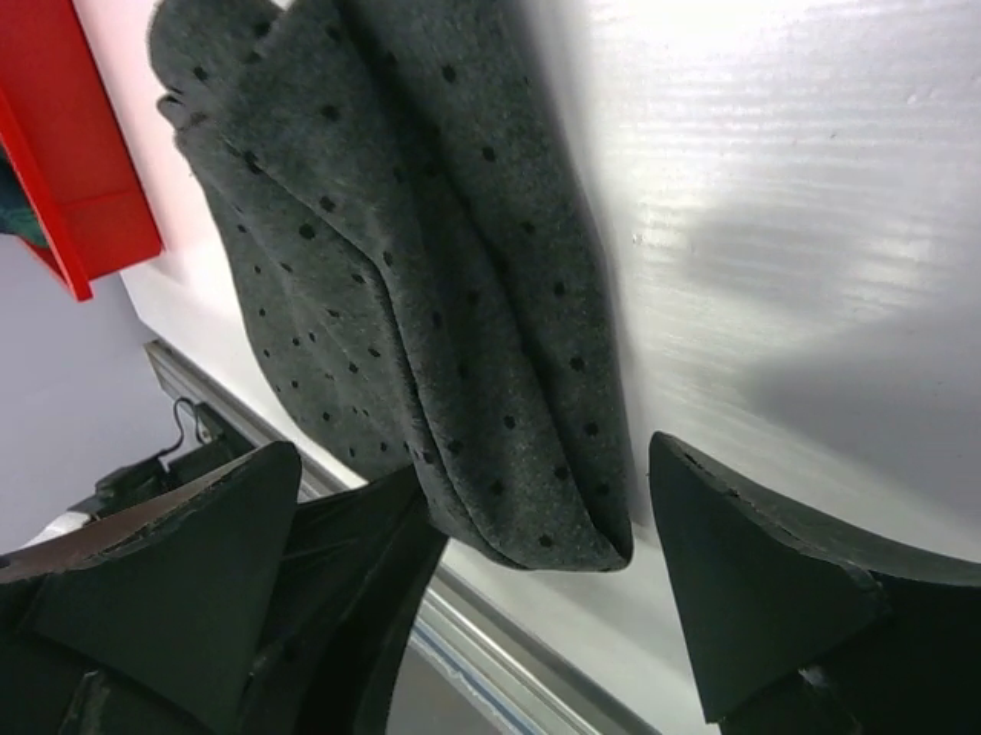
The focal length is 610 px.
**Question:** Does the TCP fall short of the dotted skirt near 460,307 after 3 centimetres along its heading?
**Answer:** yes

